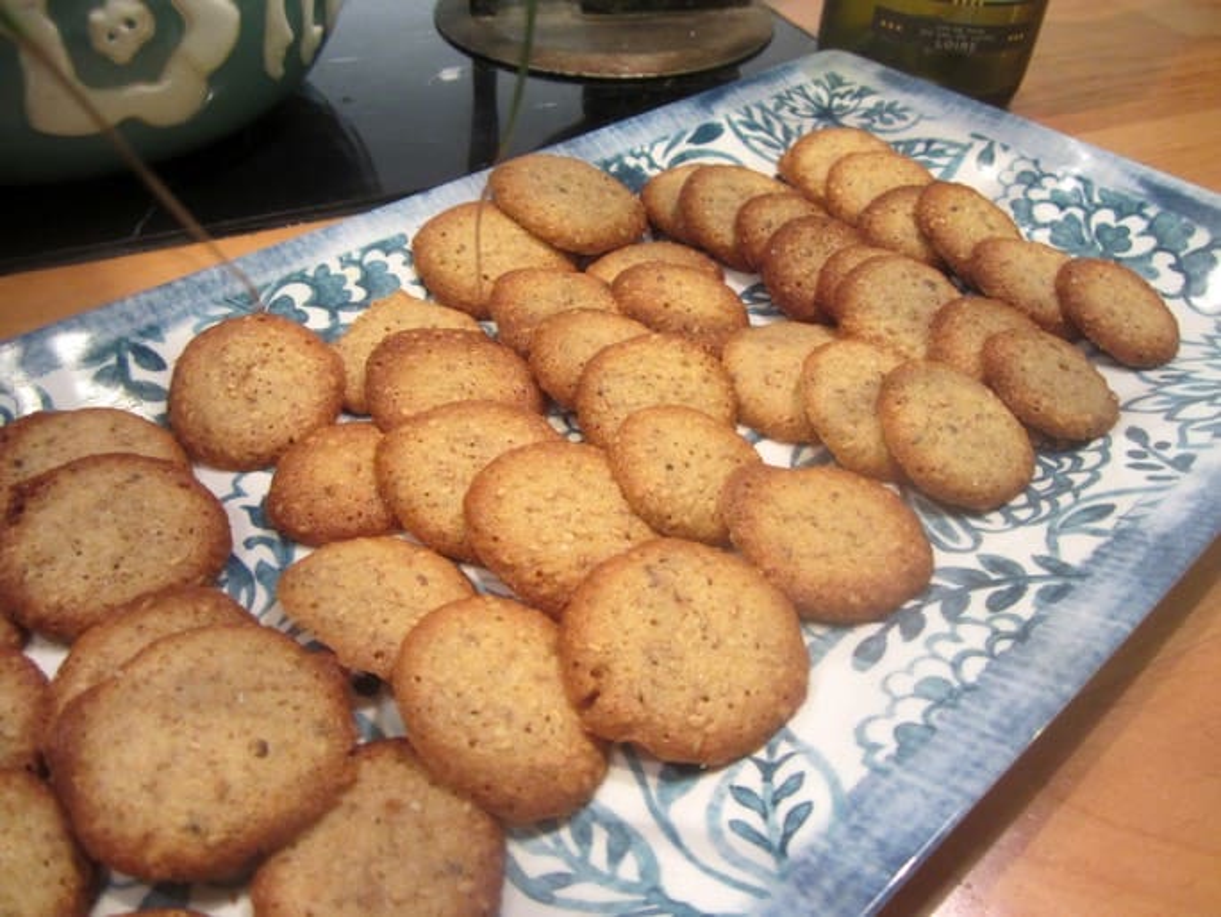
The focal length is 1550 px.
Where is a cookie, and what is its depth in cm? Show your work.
Position in the image: (202, 751)
Opposite edges: (66, 809), (345, 691)
Apparent size = sqrt((345 - 66)^2 + (809 - 691)^2) = 303 px
True size: about 5.7 cm
Distance = focal length * true size / apparent size = 1550 * 5.7 / 303 = 29.2 cm
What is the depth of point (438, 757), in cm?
29.9
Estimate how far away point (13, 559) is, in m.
0.332
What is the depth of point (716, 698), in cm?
31.1
